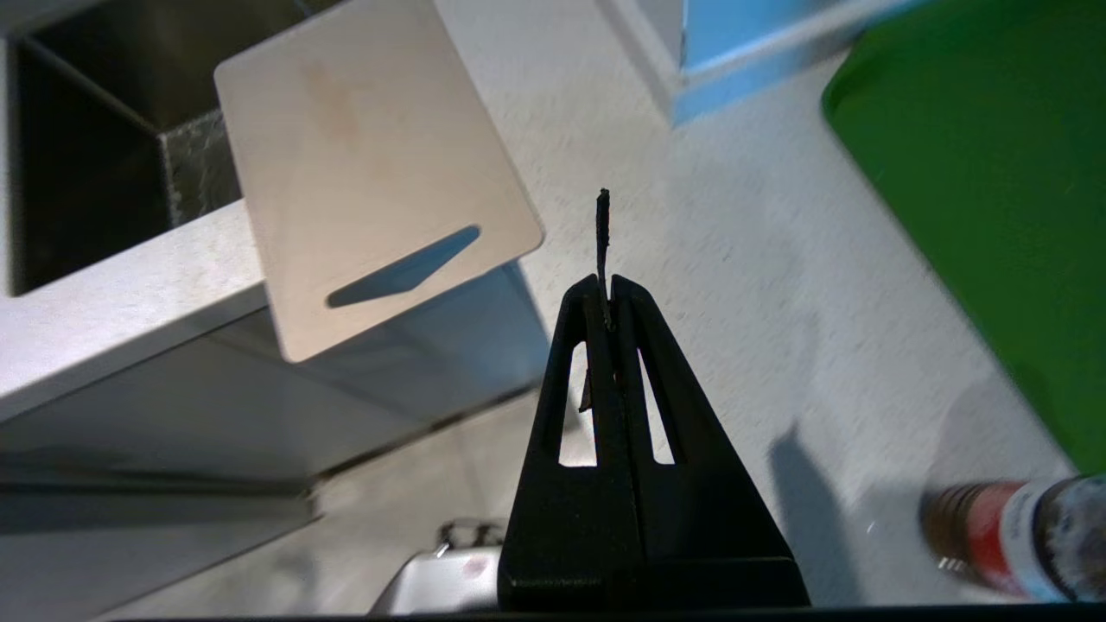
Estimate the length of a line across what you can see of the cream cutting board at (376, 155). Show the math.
Real size: about 26.0 cm
Opposite edges: (249, 217), (482, 105)
Apparent size = sqrt((482 - 249)^2 + (217 - 105)^2) = 259 px
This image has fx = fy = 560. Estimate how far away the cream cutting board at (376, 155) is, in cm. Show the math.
Distance from the camera = focal length * real size / apparent size = 560 * 26.0 / 259 = 56.2 cm
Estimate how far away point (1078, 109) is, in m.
0.44
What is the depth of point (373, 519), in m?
1.27
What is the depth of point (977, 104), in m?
0.46
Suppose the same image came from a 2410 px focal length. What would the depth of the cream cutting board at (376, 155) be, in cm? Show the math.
Distance from the camera = focal length * real size / apparent size = 2410 * 26.0 / 259 = 241.9 cm
